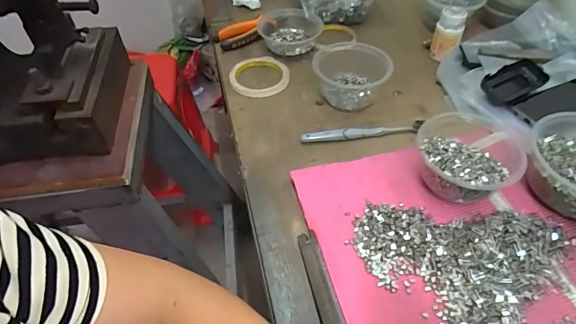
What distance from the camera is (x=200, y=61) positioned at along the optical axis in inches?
66.72

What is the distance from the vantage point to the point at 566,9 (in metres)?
0.620

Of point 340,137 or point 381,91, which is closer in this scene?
point 340,137

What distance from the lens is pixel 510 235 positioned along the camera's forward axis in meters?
0.403

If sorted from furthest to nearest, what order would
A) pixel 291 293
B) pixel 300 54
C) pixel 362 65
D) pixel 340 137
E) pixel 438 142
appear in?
pixel 300 54 → pixel 362 65 → pixel 340 137 → pixel 438 142 → pixel 291 293

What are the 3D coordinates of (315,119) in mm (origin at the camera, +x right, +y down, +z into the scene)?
(41, -63, 560)

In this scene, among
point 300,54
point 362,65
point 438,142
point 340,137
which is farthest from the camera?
point 300,54

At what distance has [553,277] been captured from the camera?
1.251 feet

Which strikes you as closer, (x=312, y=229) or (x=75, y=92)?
(x=312, y=229)

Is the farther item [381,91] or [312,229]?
[381,91]

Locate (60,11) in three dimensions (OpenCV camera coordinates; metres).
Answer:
(-0.313, -0.207, 0.525)

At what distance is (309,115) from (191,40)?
1.254 m

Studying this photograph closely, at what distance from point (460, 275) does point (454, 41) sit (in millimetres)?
408

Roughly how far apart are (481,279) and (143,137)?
0.557 metres

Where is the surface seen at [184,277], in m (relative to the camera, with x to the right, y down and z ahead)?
(-0.089, 0.099, 0.332)

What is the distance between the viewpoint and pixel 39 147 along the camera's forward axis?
569 millimetres

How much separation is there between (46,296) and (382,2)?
680mm

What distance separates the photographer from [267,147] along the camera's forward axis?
528mm

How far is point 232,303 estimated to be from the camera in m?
0.323

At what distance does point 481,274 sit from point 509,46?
436 millimetres

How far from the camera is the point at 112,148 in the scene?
571 millimetres

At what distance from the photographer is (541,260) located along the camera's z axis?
0.389 metres

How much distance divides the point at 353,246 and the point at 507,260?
15.7 centimetres
